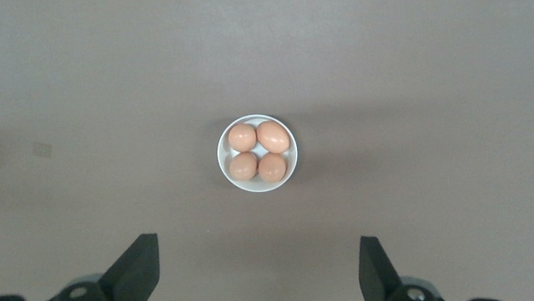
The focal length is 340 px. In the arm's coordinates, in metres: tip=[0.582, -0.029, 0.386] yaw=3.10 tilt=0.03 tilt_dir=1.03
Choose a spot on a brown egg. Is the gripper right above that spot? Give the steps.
Brown egg: at (271, 134)
Going straight down, the gripper lands at: (278, 126)
Error right in the image ≈ -0.011 m
Error up in the image ≈ -0.010 m
Image right, in the arm's axes = (cos(yaw), sin(yaw)) = (cos(3.10), sin(3.10)) = (-0.999, 0.042)
Image up, in the arm's axes = (-sin(yaw), cos(yaw)) = (-0.042, -0.999)
Move = error right · image right + error up · image up = -0.011 · (-0.999, 0.042) + (-0.010) · (-0.042, -0.999) = (0.011, 0.010) m
Goal = tip + move = (0.582, -0.029) + (0.011, 0.010) = (0.593, -0.019) m
Length of the move = √(0.011² + 0.010²) = 0.015 m
Lined up (within 0.02 m)? 0.015 < 0.02, so yes
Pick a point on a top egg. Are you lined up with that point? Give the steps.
Top egg: at (242, 138)
Going straight down, the gripper lands at: (278, 126)
Error right in the image ≈ -0.053 m
Error up in the image ≈ -0.014 m
Image right, in the arm's axes = (cos(yaw), sin(yaw)) = (cos(3.10), sin(3.10)) = (-0.999, 0.042)
Image up, in the arm's axes = (-sin(yaw), cos(yaw)) = (-0.042, -0.999)
Move = error right · image right + error up · image up = -0.053 · (-0.999, 0.042) + (-0.014) · (-0.042, -0.999) = (0.054, 0.012) m
Goal = tip + move = (0.582, -0.029) + (0.054, 0.012) = (0.636, -0.017) m
Length of the move = √(0.054² + 0.012²) = 0.055 m
Lined up (within 0.02 m)? 0.055 ≥ 0.02, so no
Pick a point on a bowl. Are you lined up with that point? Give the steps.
Bowl: at (256, 184)
Going straight down, the gripper lands at: (278, 126)
Error right in the image ≈ -0.035 m
Error up in the image ≈ -0.089 m
Image right, in the arm's axes = (cos(yaw), sin(yaw)) = (cos(3.10), sin(3.10)) = (-0.999, 0.042)
Image up, in the arm's axes = (-sin(yaw), cos(yaw)) = (-0.042, -0.999)
Move = error right · image right + error up · image up = -0.035 · (-0.999, 0.042) + (-0.089) · (-0.042, -0.999) = (0.039, 0.087) m
Goal = tip + move = (0.582, -0.029) + (0.039, 0.087) = (0.621, 0.058) m
Length of the move = √(0.039² + 0.087²) = 0.095 m
Lined up (within 0.02 m)? 0.095 ≥ 0.02, so no
